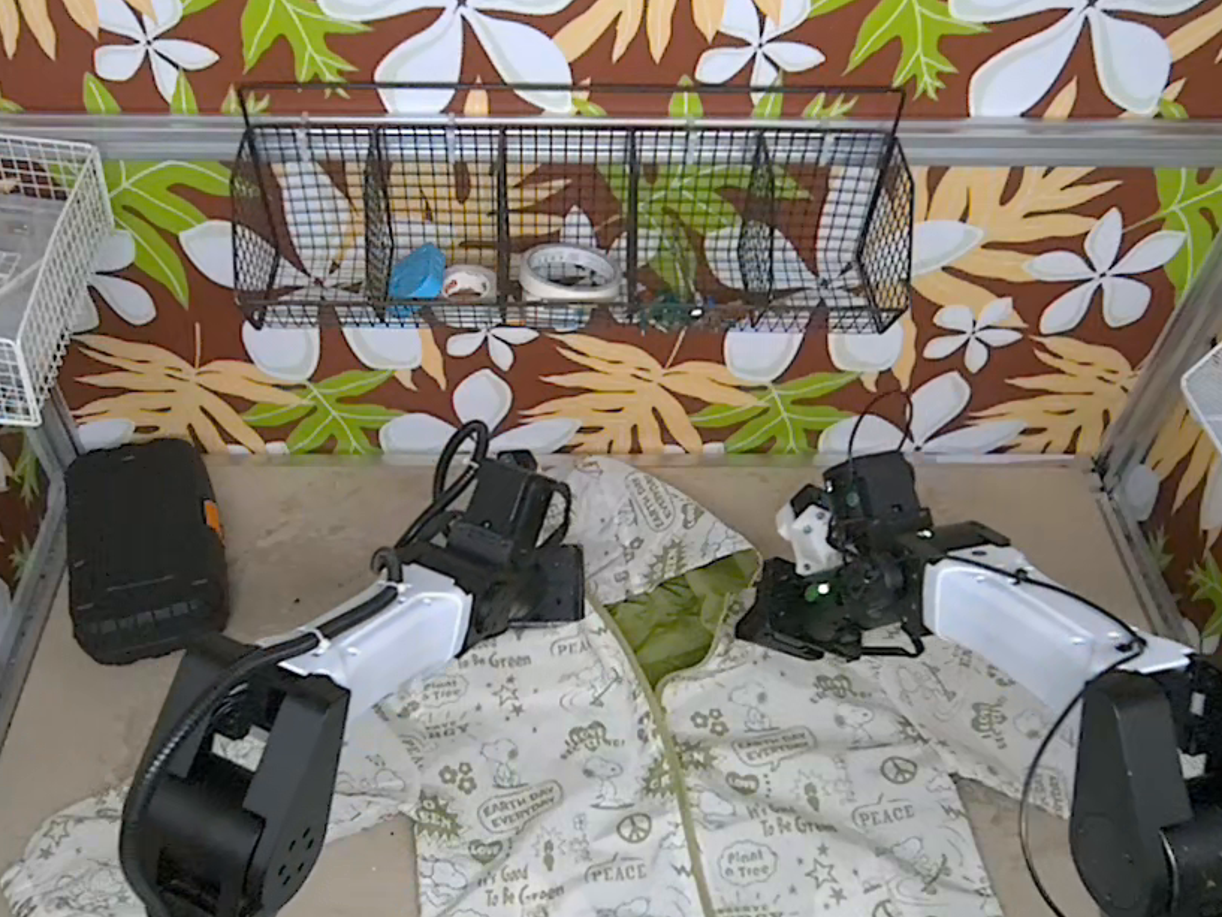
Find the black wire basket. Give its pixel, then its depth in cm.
(646, 208), 99.5 cm
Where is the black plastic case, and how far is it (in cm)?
(142, 519), 110.6 cm
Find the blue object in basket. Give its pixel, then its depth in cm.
(419, 274), 94.0 cm
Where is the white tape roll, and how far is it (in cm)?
(551, 271), 100.7 cm
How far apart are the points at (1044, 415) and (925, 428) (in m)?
0.13
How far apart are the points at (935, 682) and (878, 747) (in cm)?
10.7
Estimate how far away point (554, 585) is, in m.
0.93
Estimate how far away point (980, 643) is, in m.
0.69
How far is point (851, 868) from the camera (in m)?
0.92
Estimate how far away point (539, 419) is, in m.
1.24
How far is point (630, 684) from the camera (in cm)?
102.5
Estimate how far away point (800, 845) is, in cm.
93.2
